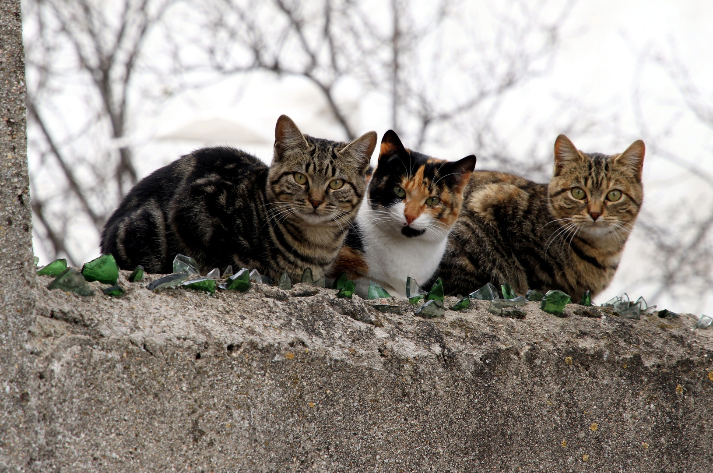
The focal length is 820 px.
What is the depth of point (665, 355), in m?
0.768
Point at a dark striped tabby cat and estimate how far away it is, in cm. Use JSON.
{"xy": [244, 207], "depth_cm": 90.7}
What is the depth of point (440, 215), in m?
0.968
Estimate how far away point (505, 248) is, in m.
1.036
